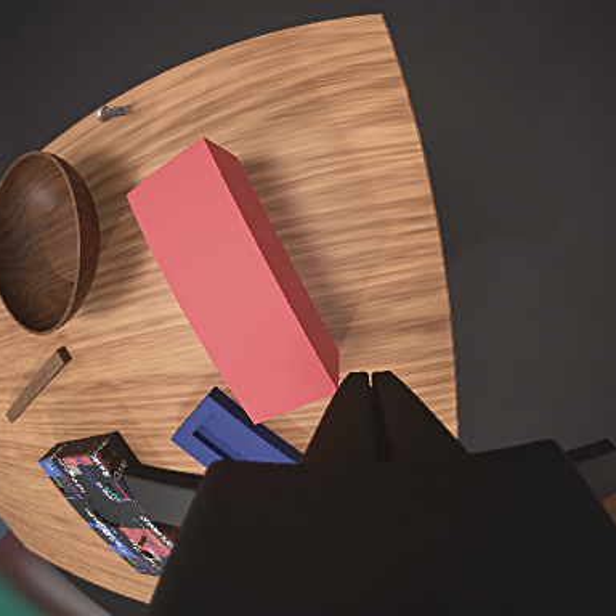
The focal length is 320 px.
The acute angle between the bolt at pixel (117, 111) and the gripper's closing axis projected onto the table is 9°.
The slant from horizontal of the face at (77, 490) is 0°.
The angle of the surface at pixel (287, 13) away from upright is 90°.
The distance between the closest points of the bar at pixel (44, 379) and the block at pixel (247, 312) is 17.4cm.
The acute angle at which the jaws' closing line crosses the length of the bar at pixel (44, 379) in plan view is 29°.
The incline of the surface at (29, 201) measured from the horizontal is 52°.
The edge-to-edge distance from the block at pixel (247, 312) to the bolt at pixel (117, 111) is 7.8cm.
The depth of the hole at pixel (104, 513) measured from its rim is 0.4cm.
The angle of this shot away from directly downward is 16°.
